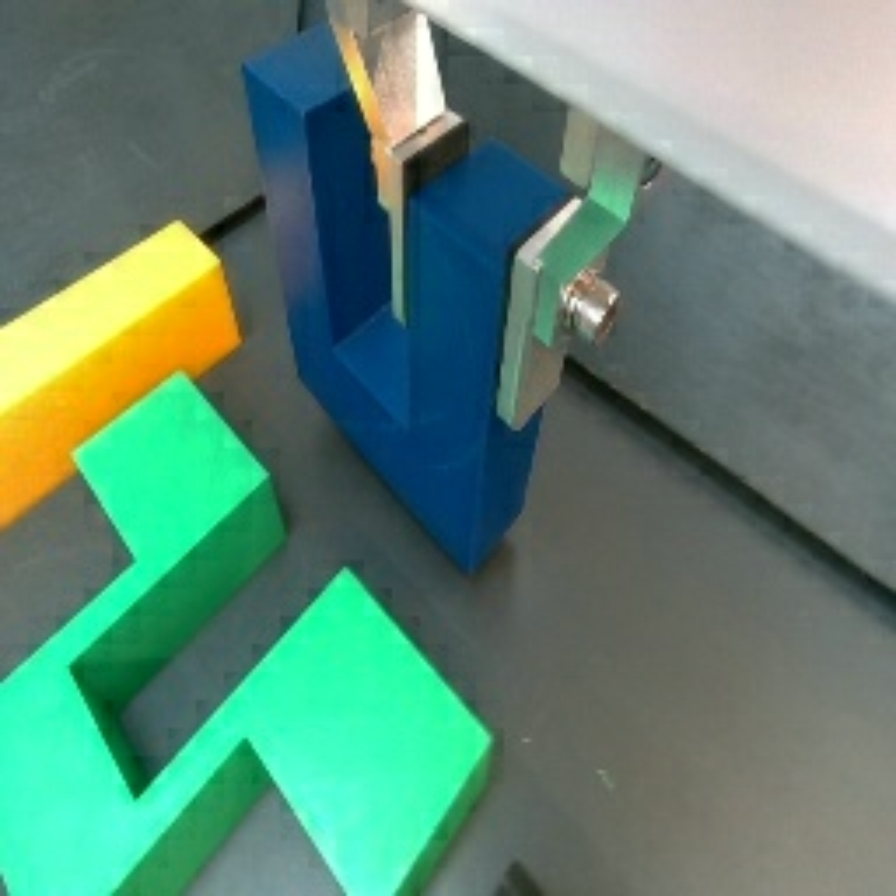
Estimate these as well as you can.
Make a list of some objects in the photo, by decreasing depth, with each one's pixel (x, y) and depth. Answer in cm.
- yellow block: [71, 365], 21.1 cm
- green block: [376, 757], 14.4 cm

